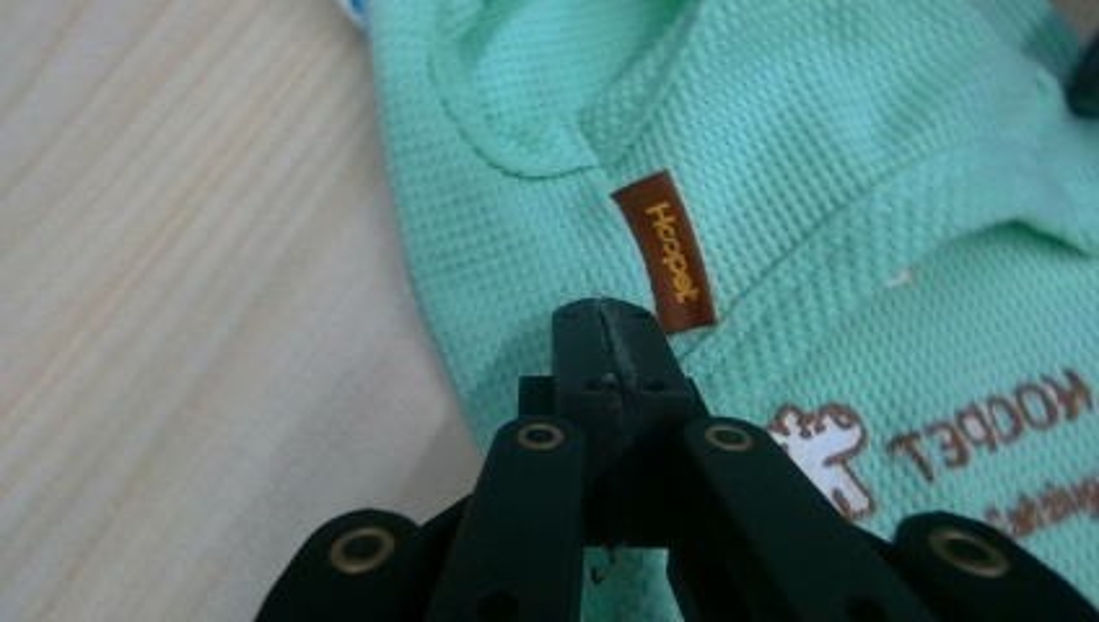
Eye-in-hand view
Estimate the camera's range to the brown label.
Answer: The brown label sits about 101 mm away.
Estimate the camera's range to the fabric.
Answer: The fabric sits about 99 mm away.
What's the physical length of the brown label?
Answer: around 28 mm
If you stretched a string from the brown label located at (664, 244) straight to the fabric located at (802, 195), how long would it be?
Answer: Straight line: 26 mm.
